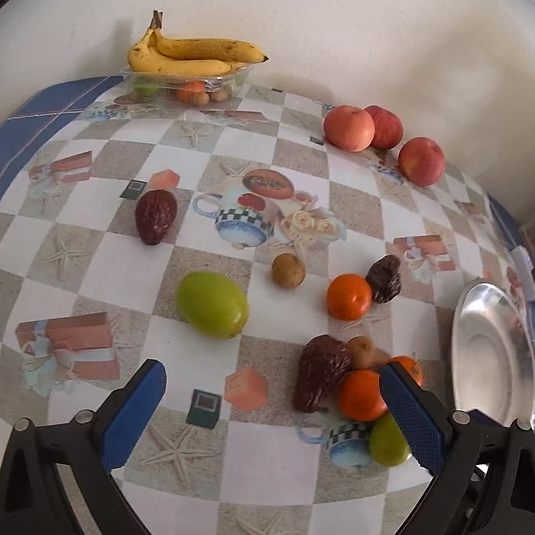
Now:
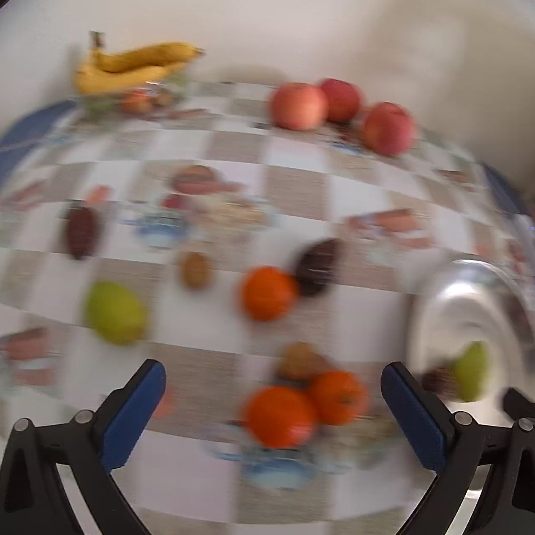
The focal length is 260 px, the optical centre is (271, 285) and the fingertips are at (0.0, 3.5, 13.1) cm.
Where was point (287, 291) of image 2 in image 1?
[370, 296]
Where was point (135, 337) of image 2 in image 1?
[239, 330]
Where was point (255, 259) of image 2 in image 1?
[330, 266]
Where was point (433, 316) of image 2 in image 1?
[460, 327]
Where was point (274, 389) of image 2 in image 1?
[359, 379]
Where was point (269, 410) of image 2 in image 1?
[356, 398]
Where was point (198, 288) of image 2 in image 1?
[288, 287]
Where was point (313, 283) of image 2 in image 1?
[391, 292]
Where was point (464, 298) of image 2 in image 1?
[479, 315]
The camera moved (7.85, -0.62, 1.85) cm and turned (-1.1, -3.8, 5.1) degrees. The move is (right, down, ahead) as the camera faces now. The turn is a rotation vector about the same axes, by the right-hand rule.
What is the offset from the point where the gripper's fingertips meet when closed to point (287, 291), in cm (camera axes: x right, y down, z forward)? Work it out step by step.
Same point in image 1: (370, 296)
Lens distortion: small
With the camera's turn undone = (370, 296) rotated by (1.1, 3.8, -5.1) degrees = (391, 281)
Shift in x = 391 - 287 = 104 px
Pixels from centre = 391 - 271 = 120 px
Depth = (focal length * move right - pixels from centre * move ahead) / shift = (260 * 7.85 - 120 * 1.85) / 104 = (2041 - 222) / 104 = 1819 / 104 = 17.5 cm
Right of the camera = (x - centre x) * depth / focal length = (287 - 271) * 17.5 / 260 = 1.1 cm
Down from the camera = (y - centre y) * depth / focal length = (291 - 285) * 17.5 / 260 = 0.4 cm
From the fingertips = (right, down, depth) - fingertips = (1.1, 0.4, 17.5) - (0.0, 3.5, 13.1) = (1.1, -3.1, 4.4) cm
Is that point where the fingertips would close? no
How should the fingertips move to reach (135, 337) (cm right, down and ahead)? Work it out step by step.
Same point in image 1: (239, 330)
Lens distortion: too large to triangulate
Depth by eye ≈ 14.6 cm
Right of the camera ≈ -8.6 cm
Down from the camera ≈ 3.3 cm
From the fingertips = (right, down, depth) - fingertips = (-8.6, 3.3, 14.6) - (0.0, 3.5, 13.1) = (-8.6, -0.2, 1.5) cm
Is that point where the fingertips would close? no
